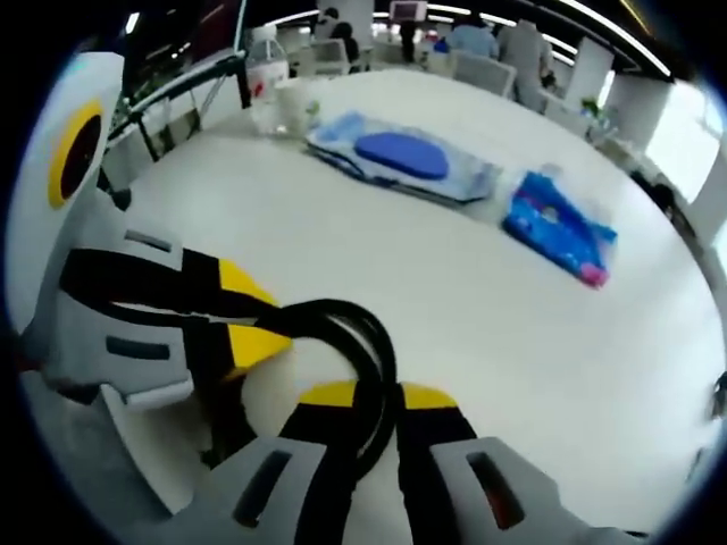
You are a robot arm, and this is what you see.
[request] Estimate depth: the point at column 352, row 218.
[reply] Roughly 0.192 metres from the viewpoint.
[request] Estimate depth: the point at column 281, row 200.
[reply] Roughly 0.204 metres from the viewpoint.
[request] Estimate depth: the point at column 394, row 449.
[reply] Roughly 0.110 metres from the viewpoint.
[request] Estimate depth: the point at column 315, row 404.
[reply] Roughly 0.080 metres from the viewpoint.
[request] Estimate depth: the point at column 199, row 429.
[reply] Roughly 0.096 metres from the viewpoint.
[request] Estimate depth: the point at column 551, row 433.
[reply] Roughly 0.102 metres from the viewpoint.
